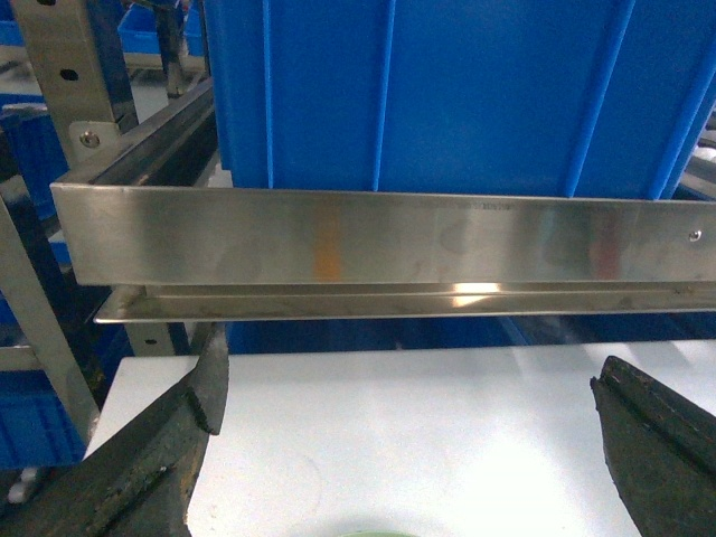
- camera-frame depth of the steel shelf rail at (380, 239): 30 cm
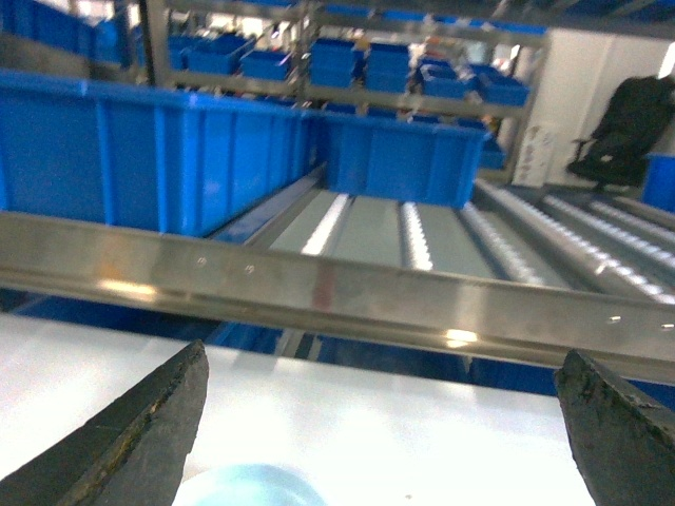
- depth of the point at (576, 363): 9 cm
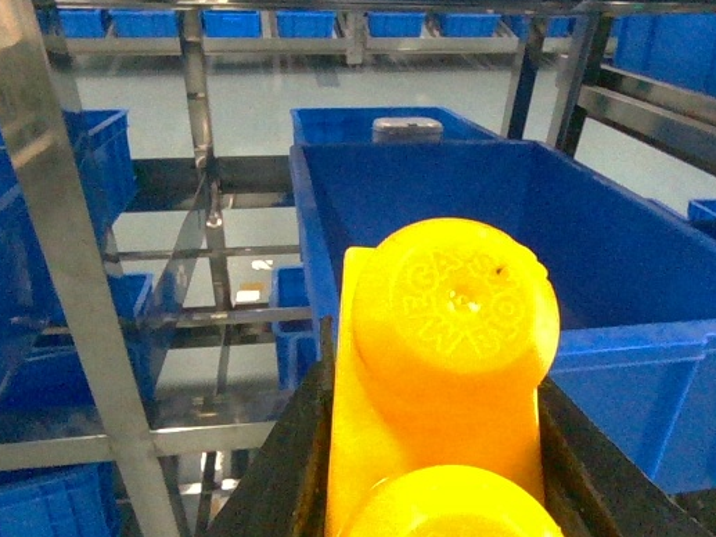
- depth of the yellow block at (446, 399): 7 cm
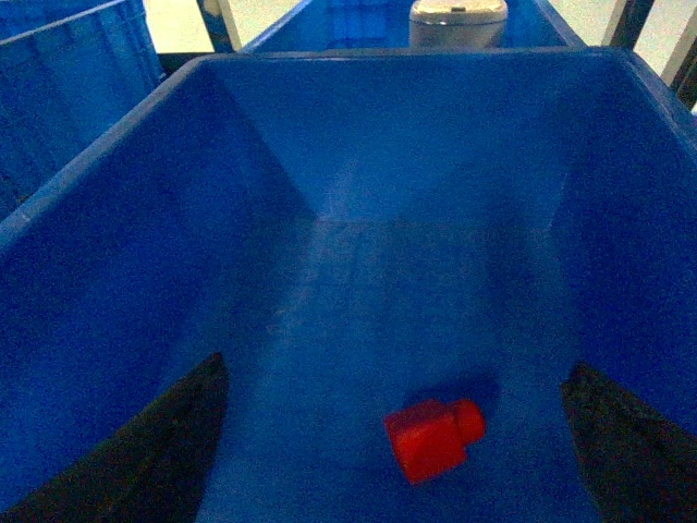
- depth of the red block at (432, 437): 26 cm
